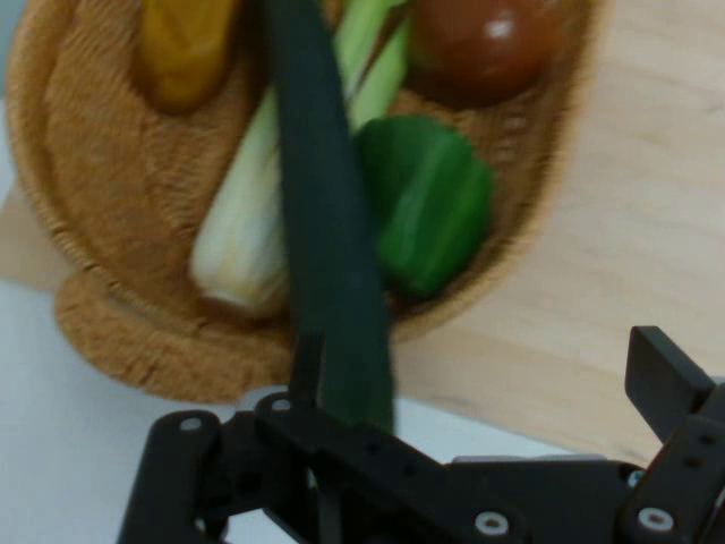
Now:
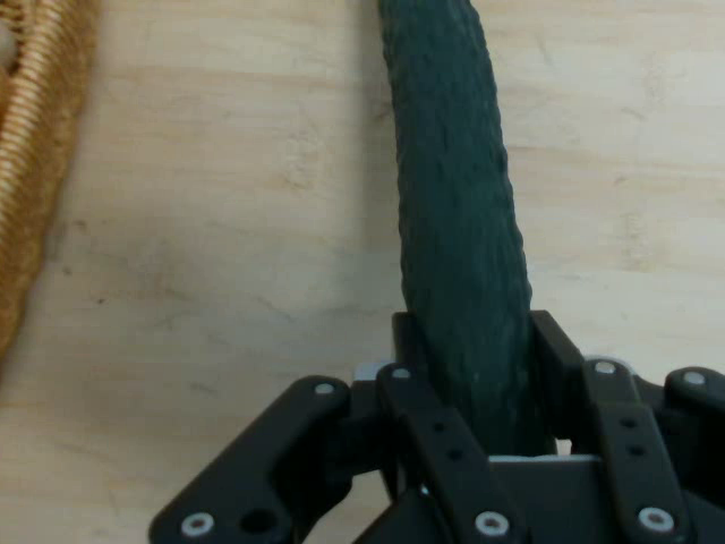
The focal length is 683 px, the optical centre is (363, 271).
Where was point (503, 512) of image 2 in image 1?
on the gripper
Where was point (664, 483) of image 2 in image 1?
on the gripper
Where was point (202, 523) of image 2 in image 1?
on the gripper
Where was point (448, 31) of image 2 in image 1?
out of view
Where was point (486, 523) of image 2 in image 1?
on the gripper
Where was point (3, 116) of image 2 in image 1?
[577, 67]
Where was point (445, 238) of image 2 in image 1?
out of view
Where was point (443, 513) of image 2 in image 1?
on the gripper
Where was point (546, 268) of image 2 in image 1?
out of view
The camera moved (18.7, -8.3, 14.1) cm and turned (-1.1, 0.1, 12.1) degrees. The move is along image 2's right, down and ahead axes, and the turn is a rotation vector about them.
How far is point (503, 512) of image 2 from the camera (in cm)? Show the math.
Match in image 1: it moves with the camera, so can't triangulate
Estimated depth ≈ 9.6 cm
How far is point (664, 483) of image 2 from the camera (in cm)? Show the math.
Match in image 1: it moves with the camera, so can't triangulate
Estimated depth ≈ 10.1 cm
